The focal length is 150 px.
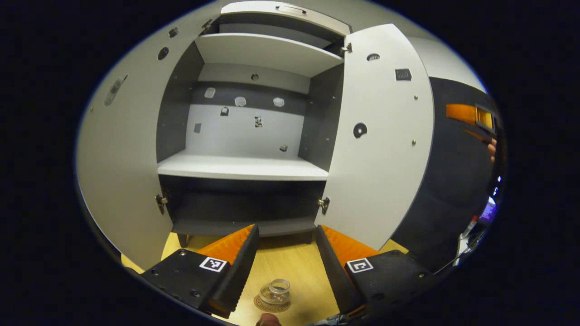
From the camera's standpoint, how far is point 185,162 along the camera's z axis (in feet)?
1.008

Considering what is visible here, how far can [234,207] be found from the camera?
1.477ft

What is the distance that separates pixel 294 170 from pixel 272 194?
0.820 ft

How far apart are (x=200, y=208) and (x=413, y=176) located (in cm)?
56.4

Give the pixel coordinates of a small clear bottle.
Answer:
(275, 292)

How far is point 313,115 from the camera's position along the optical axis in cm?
51.7

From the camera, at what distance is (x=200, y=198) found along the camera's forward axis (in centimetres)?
44.9

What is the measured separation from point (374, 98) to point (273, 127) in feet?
1.340

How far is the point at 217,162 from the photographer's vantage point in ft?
1.204

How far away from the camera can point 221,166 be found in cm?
32.9

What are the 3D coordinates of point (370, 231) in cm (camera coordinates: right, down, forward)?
(16.6, 15.6, 23.6)

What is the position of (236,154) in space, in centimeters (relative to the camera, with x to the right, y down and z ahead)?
(-20.6, -4.7, 53.2)

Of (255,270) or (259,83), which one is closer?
(255,270)

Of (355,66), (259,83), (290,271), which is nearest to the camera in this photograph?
(355,66)

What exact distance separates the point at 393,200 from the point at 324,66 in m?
0.538

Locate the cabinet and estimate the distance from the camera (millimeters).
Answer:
[240,166], 354 millimeters

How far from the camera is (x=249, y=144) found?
561mm

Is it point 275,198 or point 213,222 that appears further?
point 275,198

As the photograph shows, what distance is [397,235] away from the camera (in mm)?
491
